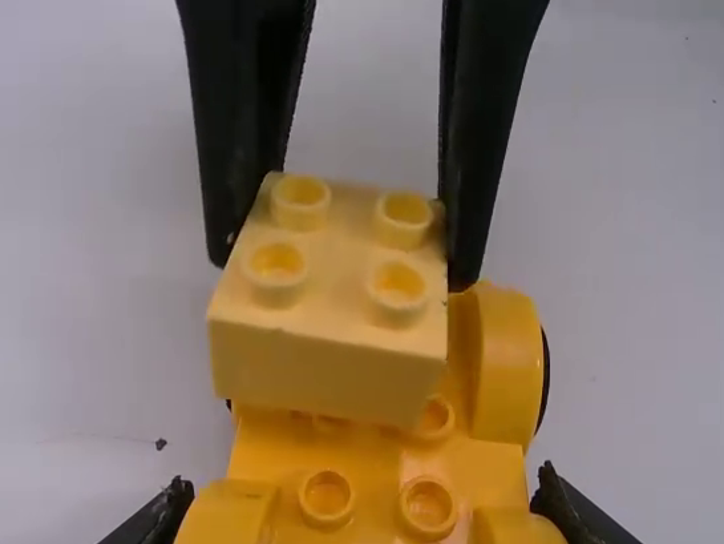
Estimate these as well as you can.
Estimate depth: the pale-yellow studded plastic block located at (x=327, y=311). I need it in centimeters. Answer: About 7.3 centimeters.
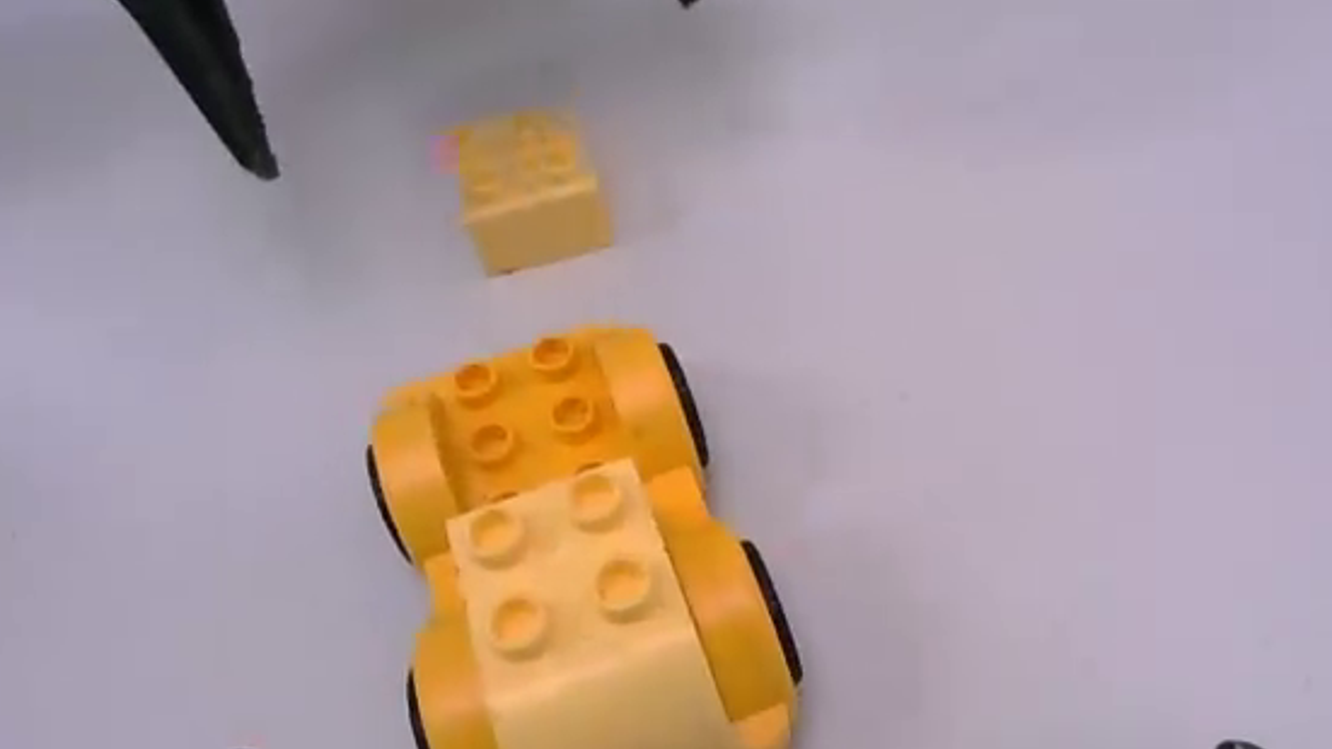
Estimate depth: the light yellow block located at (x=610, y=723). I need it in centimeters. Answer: About 13.6 centimeters.
